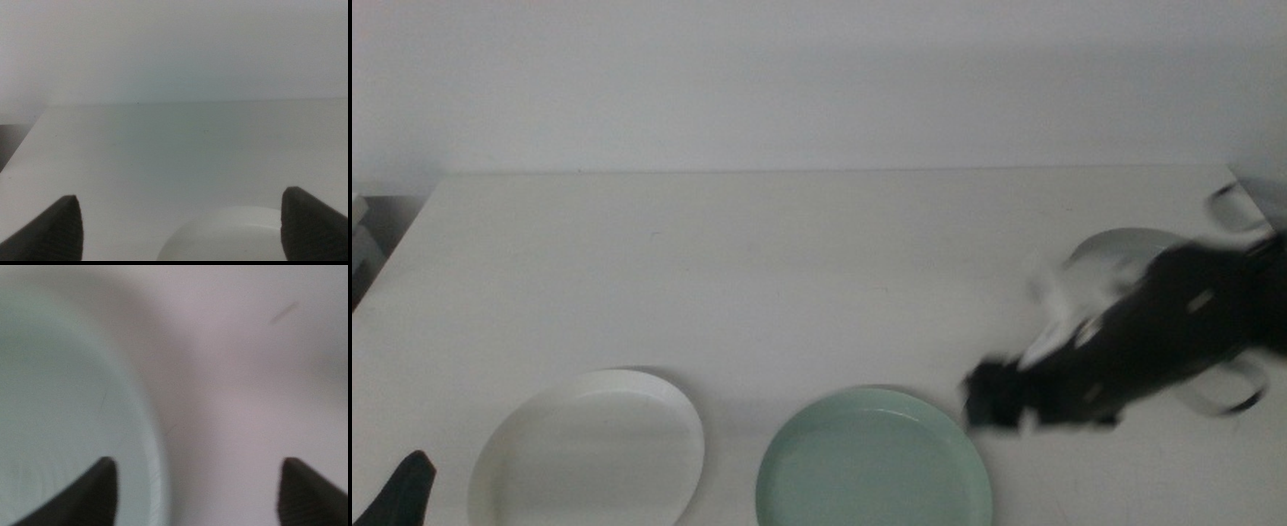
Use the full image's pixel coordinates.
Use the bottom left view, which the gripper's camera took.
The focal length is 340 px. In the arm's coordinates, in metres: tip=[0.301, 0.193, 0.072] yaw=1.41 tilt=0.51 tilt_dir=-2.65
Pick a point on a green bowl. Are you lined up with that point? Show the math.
Green bowl: at (26, 405)
Going straight down, the gripper lands at: (233, 455)
Offset right in the picture ~ -0.120 m
Offset up in the picture ~ 0.025 m
Picture right, in the arm's axes = (cos(yaw), sin(yaw)) = (cos(1.41), sin(1.41)) = (0.160, 0.987)
Picture up, in the arm's axes = (-sin(yaw), cos(yaw)) = (-0.987, 0.160)
Move = offset right * picture right + offset up * picture up = -0.120 * (0.160, 0.987) + 0.025 * (-0.987, 0.160) = (-0.044, -0.114) m
Target = tip + move = (0.301, 0.193) + (-0.044, -0.114) = (0.257, 0.079) m
Distance to move = sqrt((-0.044)**2 + (-0.114)**2) = 0.122 m
Lined up (within 0.02 m)? 0.122 >= 0.02, so no
